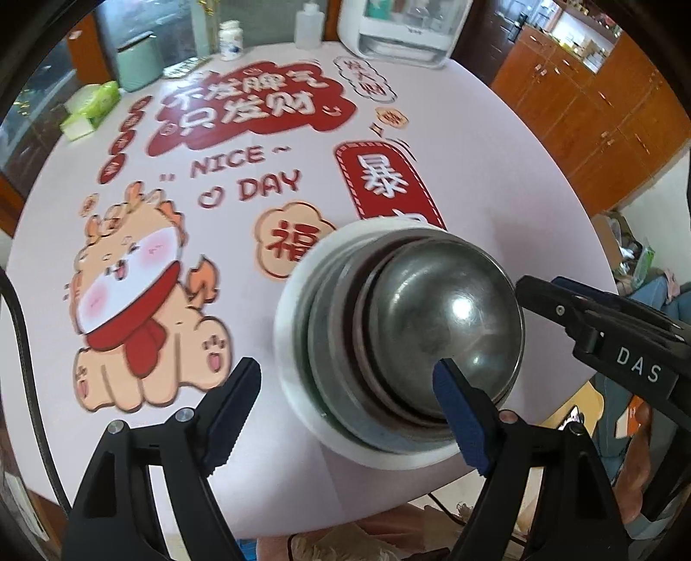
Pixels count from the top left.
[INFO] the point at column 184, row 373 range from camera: 19.3 cm
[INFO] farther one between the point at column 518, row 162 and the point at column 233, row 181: the point at column 518, row 162
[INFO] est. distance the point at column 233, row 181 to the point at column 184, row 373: 20.8 cm
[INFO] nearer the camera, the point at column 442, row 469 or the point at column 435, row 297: the point at column 435, row 297
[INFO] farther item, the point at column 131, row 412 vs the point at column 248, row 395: the point at column 131, row 412
